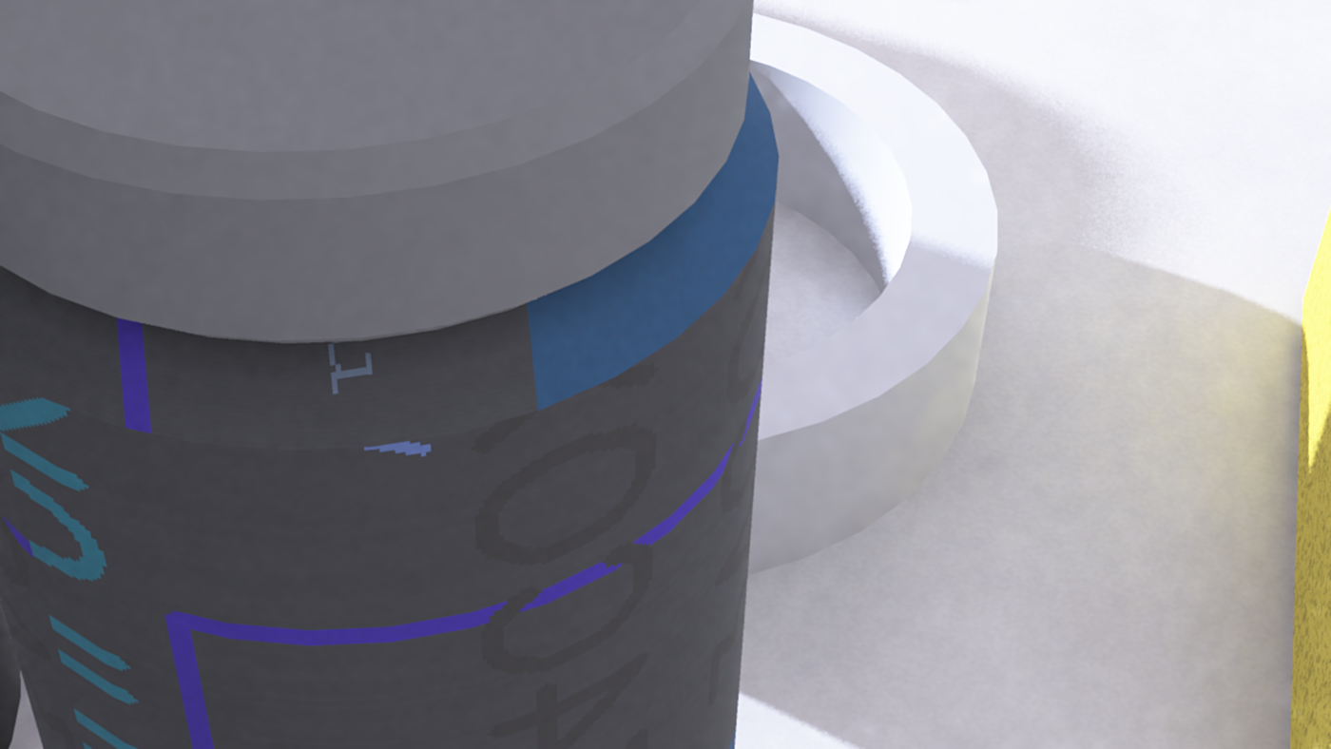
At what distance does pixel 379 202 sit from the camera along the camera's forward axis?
124mm

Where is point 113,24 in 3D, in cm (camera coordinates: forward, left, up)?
(13.2, 3.5, 2.2)

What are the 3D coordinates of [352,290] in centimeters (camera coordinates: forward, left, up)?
(12.8, 1.9, 0.5)

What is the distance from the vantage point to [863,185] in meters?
0.305

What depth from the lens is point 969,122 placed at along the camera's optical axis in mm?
340

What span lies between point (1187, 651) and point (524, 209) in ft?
0.511

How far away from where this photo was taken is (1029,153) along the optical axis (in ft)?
1.096

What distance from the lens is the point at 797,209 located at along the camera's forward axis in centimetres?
32.1

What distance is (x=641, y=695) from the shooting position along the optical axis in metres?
0.164

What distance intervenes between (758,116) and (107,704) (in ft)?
0.218

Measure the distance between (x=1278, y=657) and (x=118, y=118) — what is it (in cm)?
17.9

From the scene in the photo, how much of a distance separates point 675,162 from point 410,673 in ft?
0.137

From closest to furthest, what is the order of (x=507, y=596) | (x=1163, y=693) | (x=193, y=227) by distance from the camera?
(x=193, y=227), (x=507, y=596), (x=1163, y=693)

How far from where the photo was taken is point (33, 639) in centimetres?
16.1

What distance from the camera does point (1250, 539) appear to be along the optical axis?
0.894ft

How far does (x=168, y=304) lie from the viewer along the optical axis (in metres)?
0.129

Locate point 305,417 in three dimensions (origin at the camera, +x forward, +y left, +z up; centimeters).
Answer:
(13.3, 2.3, -0.3)

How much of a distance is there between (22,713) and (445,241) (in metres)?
0.144

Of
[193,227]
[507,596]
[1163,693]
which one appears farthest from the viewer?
[1163,693]

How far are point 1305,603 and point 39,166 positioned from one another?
176 millimetres

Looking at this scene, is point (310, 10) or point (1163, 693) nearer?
point (310, 10)

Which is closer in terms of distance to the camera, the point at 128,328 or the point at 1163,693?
the point at 128,328

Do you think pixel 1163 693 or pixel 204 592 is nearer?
pixel 204 592
